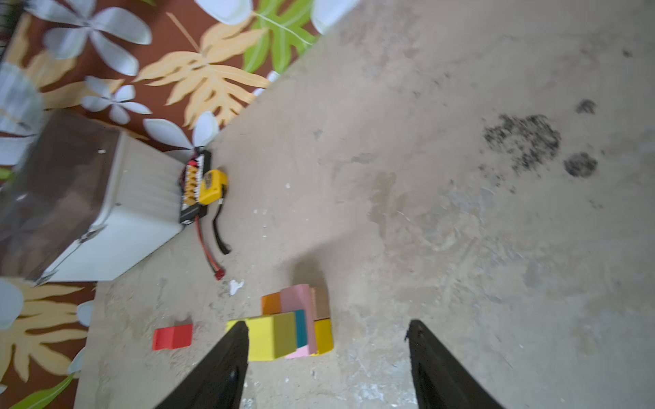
Which of the point at [96, 164] and the tower at pixel [273, 336] is at the greater distance from the camera?
The more distant is the point at [96, 164].
Which of the point at [95, 317] and the point at [347, 86] is at the greater distance from the camera?
The more distant is the point at [95, 317].
Which of the point at [347, 142] and the point at [161, 169] is at the greater distance from the camera?
The more distant is the point at [161, 169].
